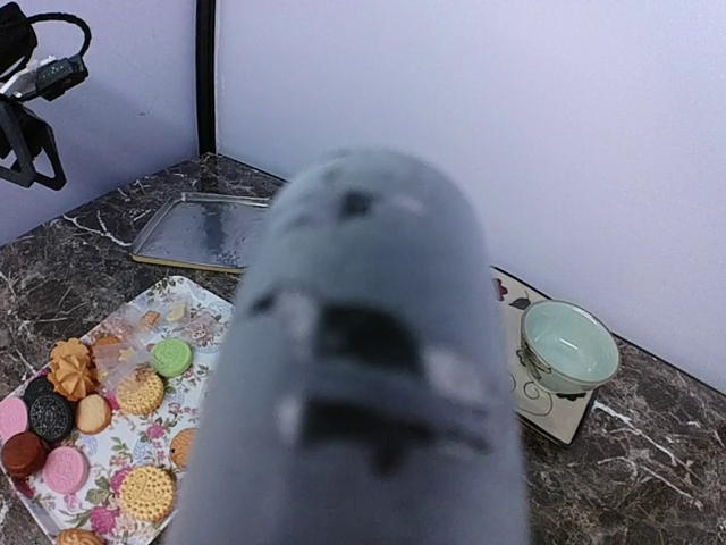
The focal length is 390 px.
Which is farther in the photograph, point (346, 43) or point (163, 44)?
point (163, 44)

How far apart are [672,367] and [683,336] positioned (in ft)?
0.162

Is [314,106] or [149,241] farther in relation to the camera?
[314,106]

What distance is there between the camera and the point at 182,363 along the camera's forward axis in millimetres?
345

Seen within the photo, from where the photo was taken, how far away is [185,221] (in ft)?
1.816

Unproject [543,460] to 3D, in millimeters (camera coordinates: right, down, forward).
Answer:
(48, 47, 81)

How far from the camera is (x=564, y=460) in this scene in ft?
1.032

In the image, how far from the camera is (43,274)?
42.4 cm

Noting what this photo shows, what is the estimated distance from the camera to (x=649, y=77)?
32.9cm

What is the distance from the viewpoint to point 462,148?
1.700 feet

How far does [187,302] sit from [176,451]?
189 mm

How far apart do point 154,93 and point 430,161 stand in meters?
0.551

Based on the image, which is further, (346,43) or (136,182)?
(136,182)

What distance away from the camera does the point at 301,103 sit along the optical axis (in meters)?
0.636

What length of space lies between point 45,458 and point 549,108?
2.170 ft

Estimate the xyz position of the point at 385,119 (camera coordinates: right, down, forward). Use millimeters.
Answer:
(50, -236, 565)

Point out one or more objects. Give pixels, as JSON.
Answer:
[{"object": "grey-handled metal utensil", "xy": [363, 376]}]

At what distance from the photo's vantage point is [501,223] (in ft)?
1.752
